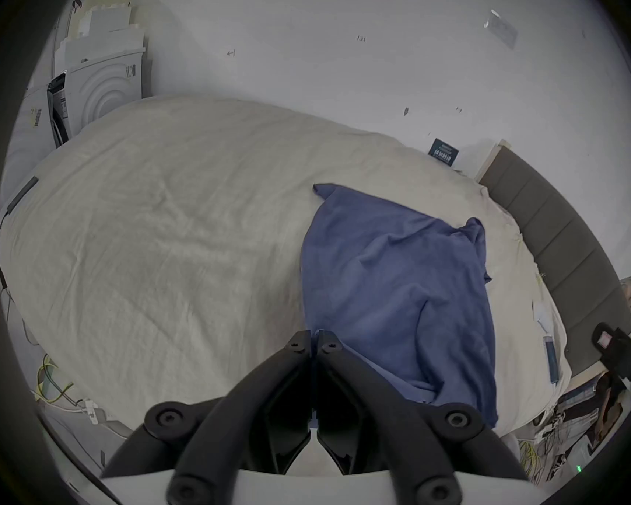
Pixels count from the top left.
- sensor-to-pixel column 350, row 60 distance: 70.3 centimeters
- farther-by pixel column 172, row 278 vs pixel column 142, row 314: 4.1 centimeters
- pixel column 461, row 371 observed depth: 23.1 centimeters
- depth reading for pixel column 412, row 225: 41.9 centimeters
- estimated 3D distance, pixel column 202, row 92 to pixel column 412, row 225: 130.0 centimeters
- depth reading for pixel column 202, row 92: 85.4 centimeters
- depth reading for pixel column 266, row 309: 24.6 centimeters
